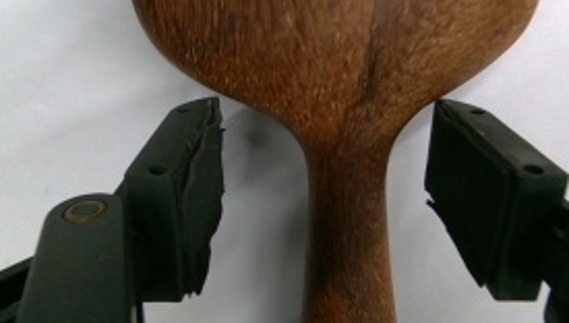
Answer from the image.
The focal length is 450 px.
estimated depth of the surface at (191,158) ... 3.2 inches
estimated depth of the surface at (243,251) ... 5.0 inches
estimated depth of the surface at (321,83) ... 3.0 inches
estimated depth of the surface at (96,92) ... 4.5 inches
